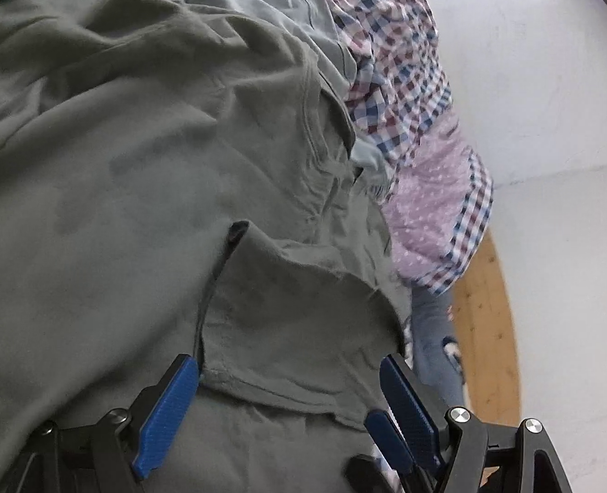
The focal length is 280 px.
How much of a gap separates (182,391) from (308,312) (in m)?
0.108

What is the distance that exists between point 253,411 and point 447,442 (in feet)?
0.328

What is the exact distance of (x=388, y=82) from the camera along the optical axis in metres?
0.516

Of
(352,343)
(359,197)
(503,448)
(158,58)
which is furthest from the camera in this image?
(359,197)

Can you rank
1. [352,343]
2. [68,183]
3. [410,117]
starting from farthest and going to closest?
1. [410,117]
2. [352,343]
3. [68,183]

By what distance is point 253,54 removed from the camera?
0.588ft

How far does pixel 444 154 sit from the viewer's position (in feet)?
2.331

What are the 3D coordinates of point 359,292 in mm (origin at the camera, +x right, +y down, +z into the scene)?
(44, 35, 215)

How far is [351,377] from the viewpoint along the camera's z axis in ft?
0.728

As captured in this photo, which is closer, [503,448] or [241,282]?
[503,448]

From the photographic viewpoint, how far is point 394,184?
2.034 ft

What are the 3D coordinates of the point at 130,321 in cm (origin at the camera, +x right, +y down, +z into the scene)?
(-6.4, 2.6, 8.8)

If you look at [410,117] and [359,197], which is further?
[410,117]

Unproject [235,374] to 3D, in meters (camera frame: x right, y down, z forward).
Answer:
(-0.033, 0.063, 0.126)

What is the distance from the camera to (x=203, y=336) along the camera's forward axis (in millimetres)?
120

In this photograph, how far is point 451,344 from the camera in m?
0.783

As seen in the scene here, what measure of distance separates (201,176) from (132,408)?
0.122m

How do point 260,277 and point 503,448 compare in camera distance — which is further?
point 260,277

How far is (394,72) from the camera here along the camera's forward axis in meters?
0.554

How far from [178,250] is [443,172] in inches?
30.24

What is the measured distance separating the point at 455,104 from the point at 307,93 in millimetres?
1141

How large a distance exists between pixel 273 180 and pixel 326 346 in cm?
12.7

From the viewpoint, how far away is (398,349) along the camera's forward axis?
11.72 inches
